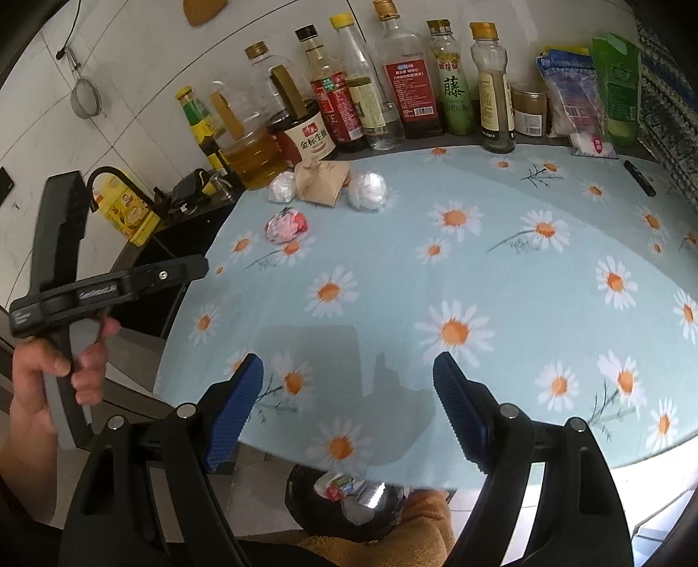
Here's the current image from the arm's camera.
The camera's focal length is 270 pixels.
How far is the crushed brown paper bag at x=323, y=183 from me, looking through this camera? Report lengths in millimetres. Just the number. 339
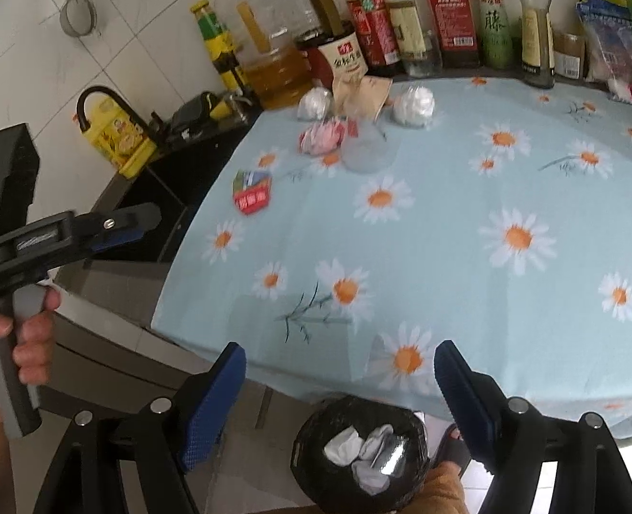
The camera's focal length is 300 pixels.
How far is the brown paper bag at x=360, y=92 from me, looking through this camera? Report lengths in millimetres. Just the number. 332
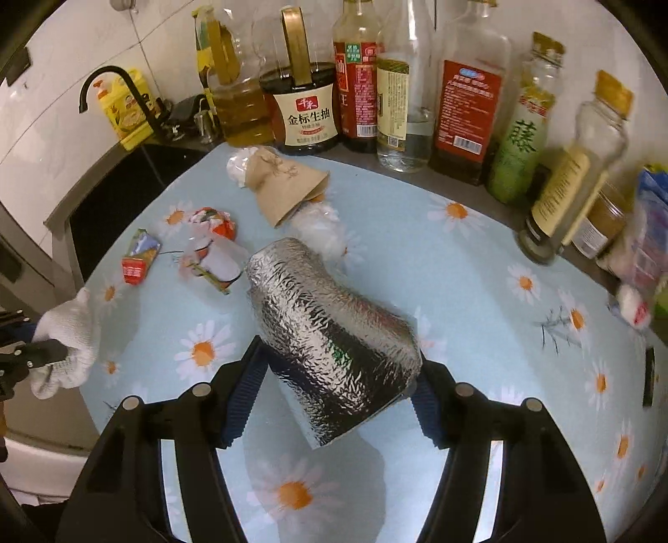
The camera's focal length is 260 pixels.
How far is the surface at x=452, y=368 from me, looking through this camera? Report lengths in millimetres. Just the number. 162
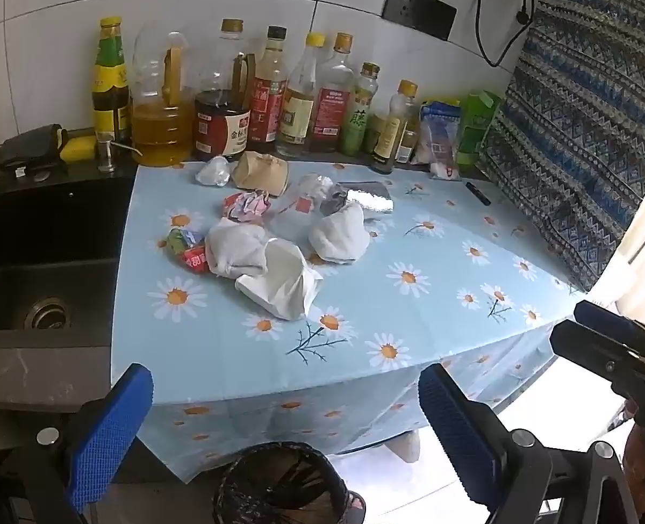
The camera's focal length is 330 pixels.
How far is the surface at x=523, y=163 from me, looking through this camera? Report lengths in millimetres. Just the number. 706
